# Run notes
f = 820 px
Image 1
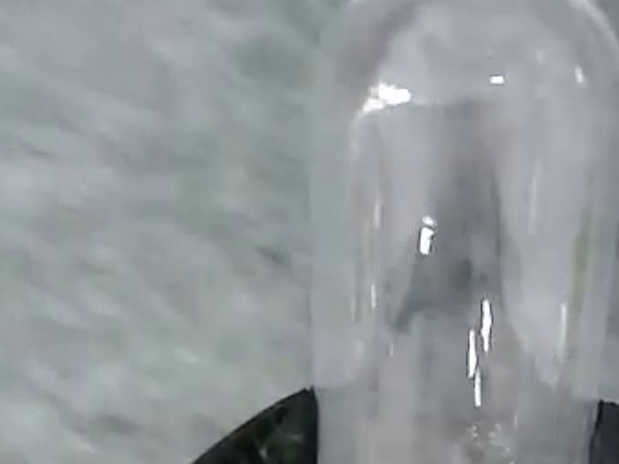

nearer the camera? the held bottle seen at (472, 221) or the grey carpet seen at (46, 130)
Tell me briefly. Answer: The held bottle, I think.
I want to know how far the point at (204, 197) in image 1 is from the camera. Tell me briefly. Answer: Somewhere near 13.9 cm.
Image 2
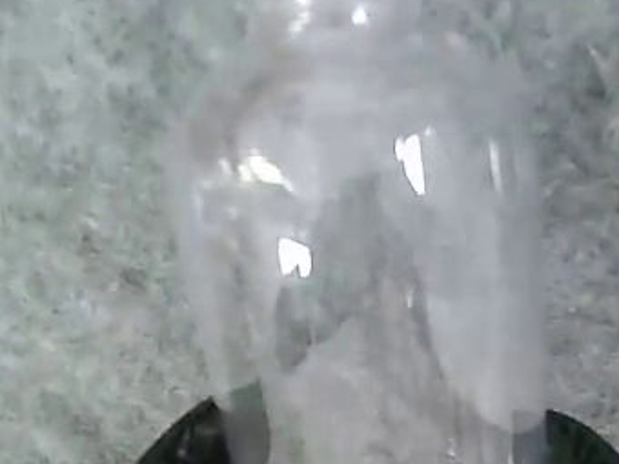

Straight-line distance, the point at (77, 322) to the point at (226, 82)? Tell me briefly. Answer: Around 6.2 cm, point to point.
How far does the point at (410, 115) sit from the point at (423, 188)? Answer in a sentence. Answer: I get 1.1 cm.
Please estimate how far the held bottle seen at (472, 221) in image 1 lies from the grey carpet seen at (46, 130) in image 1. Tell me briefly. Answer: Estimated: 7.0 cm.
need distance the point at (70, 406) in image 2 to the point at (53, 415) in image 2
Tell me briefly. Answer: Around 0.5 cm, point to point.
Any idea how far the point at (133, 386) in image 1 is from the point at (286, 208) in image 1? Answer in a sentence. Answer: I'd say 4.4 cm.
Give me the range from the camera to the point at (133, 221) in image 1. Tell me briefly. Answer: Roughly 14.2 cm.
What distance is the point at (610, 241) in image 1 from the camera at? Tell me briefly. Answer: Somewhere near 12.8 cm.
